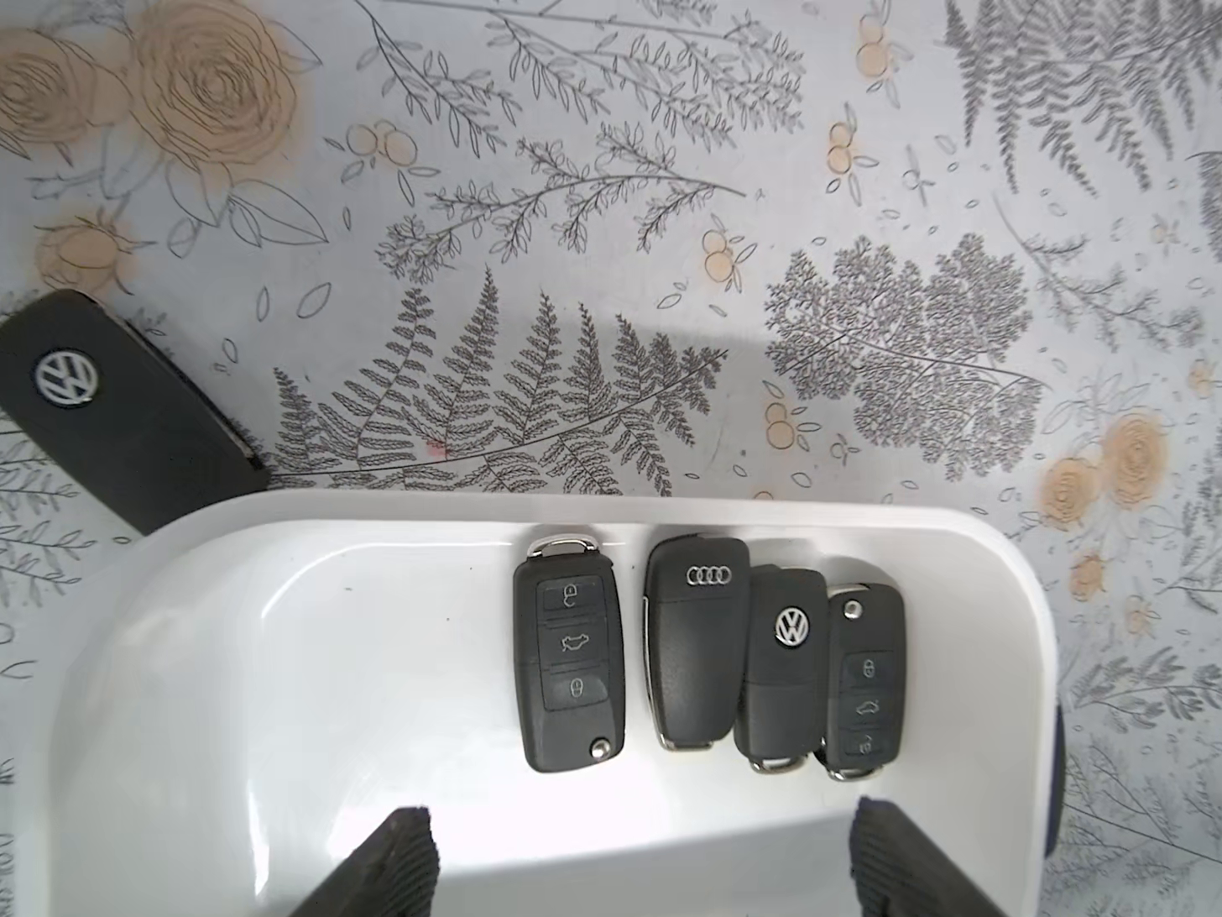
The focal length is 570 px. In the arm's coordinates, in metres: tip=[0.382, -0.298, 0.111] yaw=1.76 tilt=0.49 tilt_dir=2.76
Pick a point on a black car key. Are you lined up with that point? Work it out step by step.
Black car key: at (566, 596)
Going straight down, the gripper lands at: (561, 669)
Gap right in the picture: about 0.002 m
Gap up in the picture: about 0.020 m
Picture right, in the arm's axes = (cos(yaw), sin(yaw)) = (cos(1.76), sin(1.76)) = (-0.188, 0.982)
Picture up, in the arm's axes = (-sin(yaw), cos(yaw)) = (-0.982, -0.188)
Move = gap right * picture right + gap up * picture up = 0.002 * (-0.188, 0.982) + 0.020 * (-0.982, -0.188) = (-0.020, -0.002) m
New position = tip + move = (0.382, -0.298) + (-0.020, -0.002) = (0.362, -0.300) m
Distance to move = sqrt((-0.020)^2 + (-0.002)^2) = 0.02010 m
Lined up (within 0.02 m)? 0.02010 >= 0.02, so no
